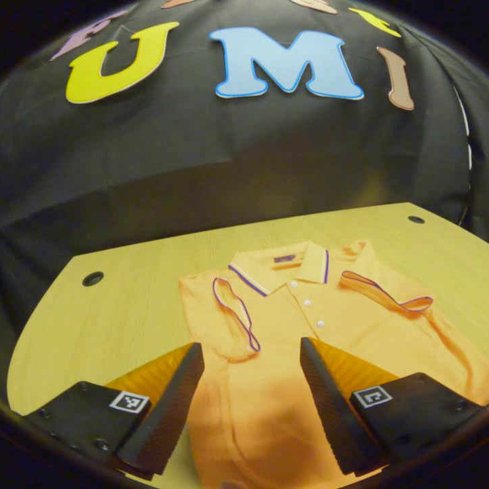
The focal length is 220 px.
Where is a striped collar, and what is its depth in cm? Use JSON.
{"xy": [262, 269], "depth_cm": 36.3}
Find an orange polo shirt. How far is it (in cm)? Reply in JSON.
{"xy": [295, 291], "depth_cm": 31.4}
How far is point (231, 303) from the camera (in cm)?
29.3
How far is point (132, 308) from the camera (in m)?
0.306
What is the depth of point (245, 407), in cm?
16.3
